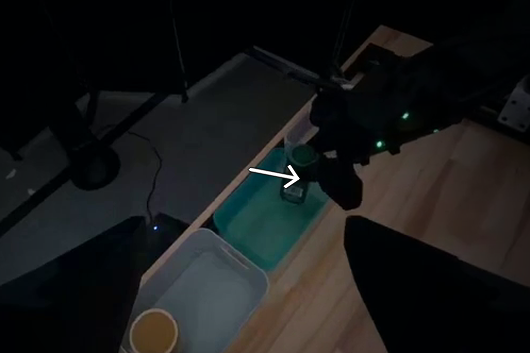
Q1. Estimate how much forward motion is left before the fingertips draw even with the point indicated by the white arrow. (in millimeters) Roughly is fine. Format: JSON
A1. {"result_mm": 393}

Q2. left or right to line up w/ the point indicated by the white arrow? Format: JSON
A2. {"result": "right"}

